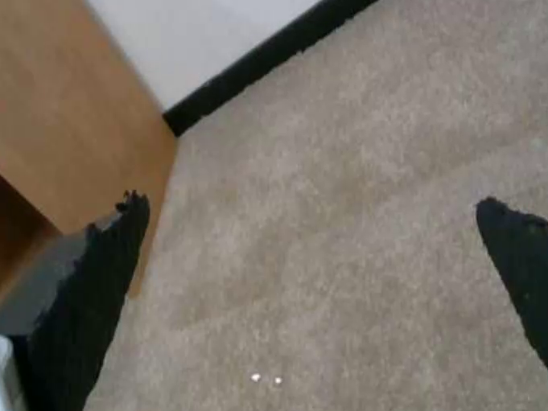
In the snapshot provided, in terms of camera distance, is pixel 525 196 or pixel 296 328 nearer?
pixel 525 196

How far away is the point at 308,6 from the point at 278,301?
436mm

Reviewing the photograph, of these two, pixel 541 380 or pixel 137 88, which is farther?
pixel 137 88

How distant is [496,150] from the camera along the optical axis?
0.41 metres

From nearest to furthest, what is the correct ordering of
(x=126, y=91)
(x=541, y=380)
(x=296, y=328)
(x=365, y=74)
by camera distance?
(x=541, y=380) → (x=296, y=328) → (x=365, y=74) → (x=126, y=91)

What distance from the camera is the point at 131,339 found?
0.60 m

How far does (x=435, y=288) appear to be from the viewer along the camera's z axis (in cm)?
37.2

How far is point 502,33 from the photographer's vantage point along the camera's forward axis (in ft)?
1.62

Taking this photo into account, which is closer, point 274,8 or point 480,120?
point 480,120

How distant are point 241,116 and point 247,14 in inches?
5.55

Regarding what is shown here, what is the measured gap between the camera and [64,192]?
1.922 feet

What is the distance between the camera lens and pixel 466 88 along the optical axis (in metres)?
0.48

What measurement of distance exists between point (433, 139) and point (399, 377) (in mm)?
226

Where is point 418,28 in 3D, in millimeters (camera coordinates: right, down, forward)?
(221, -203, 594)

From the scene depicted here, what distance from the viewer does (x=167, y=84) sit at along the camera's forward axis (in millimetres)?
810

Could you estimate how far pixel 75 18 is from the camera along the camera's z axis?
27.05 inches

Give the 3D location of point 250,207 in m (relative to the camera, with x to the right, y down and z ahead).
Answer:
(-0.036, 0.003, 0.601)

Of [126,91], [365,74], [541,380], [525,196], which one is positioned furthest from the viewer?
[126,91]

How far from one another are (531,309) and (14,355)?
114 mm

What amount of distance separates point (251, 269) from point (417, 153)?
24.0 centimetres

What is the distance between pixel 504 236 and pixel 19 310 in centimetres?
11.6

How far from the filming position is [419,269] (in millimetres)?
391

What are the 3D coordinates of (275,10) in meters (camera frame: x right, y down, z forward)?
(0.003, -0.269, 0.718)
